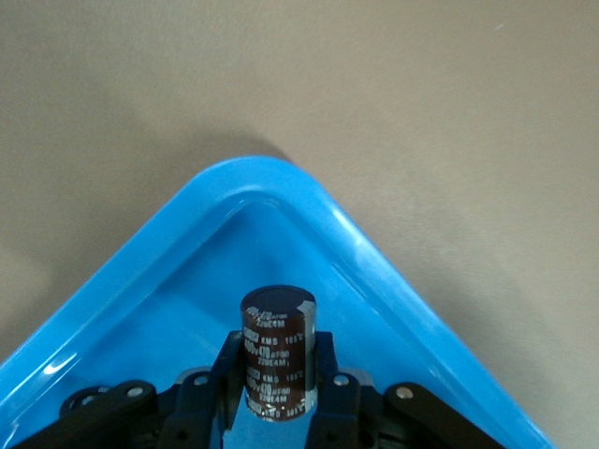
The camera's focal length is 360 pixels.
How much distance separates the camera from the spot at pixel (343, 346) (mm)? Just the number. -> 196
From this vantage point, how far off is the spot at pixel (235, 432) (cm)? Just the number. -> 21
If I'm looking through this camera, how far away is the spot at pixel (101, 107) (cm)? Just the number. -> 16
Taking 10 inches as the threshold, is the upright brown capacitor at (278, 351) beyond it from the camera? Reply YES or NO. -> NO
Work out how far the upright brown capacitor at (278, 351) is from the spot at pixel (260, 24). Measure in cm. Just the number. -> 13
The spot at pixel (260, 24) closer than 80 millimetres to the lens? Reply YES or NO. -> NO
